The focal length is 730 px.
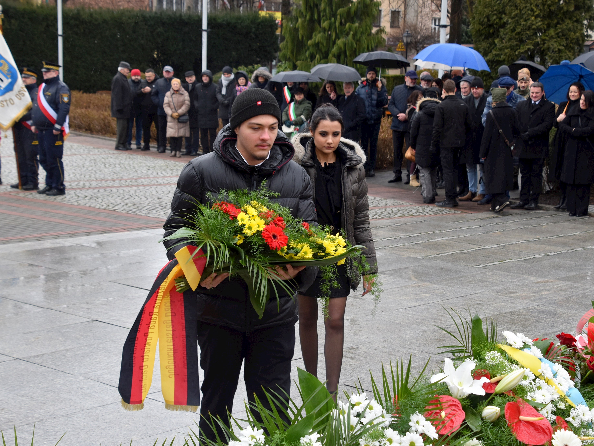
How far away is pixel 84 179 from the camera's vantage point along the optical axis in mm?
14229

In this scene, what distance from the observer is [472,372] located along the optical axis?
2648mm

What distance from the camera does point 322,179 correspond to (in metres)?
4.37

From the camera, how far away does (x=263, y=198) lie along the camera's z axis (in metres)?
2.98

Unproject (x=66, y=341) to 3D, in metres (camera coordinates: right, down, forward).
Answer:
(-1.68, 0.86, 5.30)

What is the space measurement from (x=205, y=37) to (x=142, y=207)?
1457 cm

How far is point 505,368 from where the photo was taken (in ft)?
8.65

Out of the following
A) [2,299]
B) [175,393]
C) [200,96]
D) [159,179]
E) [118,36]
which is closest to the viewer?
[175,393]

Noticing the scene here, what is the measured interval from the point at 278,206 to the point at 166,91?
16.5 meters

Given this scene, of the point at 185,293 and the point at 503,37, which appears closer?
the point at 185,293

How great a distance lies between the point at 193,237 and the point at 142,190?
34.8 ft

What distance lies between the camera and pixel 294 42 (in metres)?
22.2

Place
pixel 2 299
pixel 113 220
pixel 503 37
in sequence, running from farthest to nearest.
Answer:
pixel 503 37 → pixel 113 220 → pixel 2 299

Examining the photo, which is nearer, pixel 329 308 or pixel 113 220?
pixel 329 308

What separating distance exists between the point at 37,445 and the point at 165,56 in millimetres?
34858

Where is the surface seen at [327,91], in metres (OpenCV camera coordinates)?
(0.67, -2.84, 15.75)

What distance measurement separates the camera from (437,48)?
15958 mm

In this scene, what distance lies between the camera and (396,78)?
3054 centimetres

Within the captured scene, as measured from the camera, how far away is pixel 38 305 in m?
6.22

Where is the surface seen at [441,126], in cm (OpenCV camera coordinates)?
(242, -161, 1219)

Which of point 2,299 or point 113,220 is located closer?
point 2,299

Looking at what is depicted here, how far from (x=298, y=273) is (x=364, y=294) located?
1317mm

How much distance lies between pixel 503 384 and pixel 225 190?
136 cm
